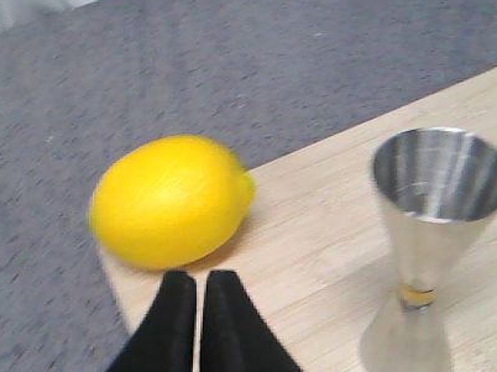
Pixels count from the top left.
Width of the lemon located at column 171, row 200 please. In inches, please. about 3.2in
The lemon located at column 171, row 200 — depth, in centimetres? about 29.9cm
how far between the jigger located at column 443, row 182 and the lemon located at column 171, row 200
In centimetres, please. about 12.7cm
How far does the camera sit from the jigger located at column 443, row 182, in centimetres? about 22.8cm
